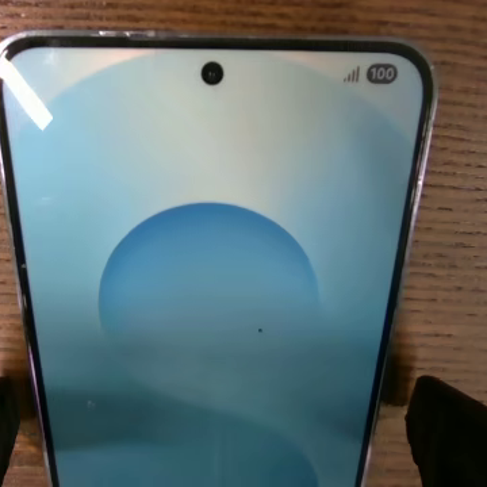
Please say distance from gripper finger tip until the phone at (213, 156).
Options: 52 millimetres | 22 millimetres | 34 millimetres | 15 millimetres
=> 52 millimetres
